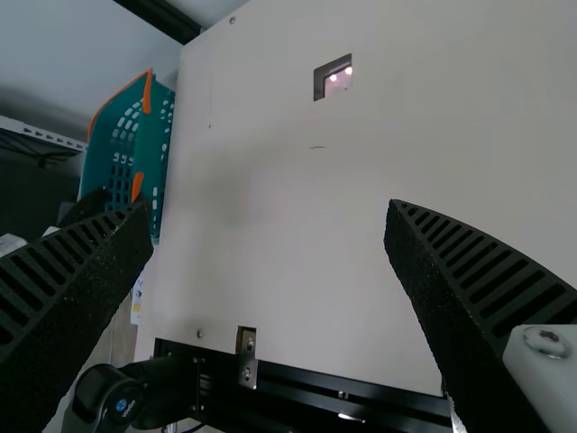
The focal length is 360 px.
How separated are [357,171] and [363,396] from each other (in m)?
0.26

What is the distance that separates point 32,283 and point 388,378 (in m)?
0.37

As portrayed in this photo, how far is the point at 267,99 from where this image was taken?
1.840 feet

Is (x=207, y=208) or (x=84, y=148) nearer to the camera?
(x=207, y=208)

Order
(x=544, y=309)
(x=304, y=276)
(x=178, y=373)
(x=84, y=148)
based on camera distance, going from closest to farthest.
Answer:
1. (x=544, y=309)
2. (x=304, y=276)
3. (x=178, y=373)
4. (x=84, y=148)

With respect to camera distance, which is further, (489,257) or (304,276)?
(304,276)

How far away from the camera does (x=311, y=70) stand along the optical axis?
1.674ft

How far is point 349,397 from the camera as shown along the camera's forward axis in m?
0.40

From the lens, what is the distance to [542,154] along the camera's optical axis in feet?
1.03

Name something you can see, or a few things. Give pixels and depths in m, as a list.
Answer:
- small blue badge (121, 404): 0.454 m

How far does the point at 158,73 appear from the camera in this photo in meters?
0.91

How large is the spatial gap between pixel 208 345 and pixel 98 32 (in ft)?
2.38

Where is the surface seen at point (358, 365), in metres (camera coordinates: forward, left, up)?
(0.389, -0.076, -0.165)

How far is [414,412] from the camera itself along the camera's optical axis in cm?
35.5

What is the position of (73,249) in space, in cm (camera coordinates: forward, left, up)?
(8.6, 5.3, -0.8)

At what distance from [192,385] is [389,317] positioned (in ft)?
1.16

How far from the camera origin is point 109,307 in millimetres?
94

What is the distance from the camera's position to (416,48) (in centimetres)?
41.0
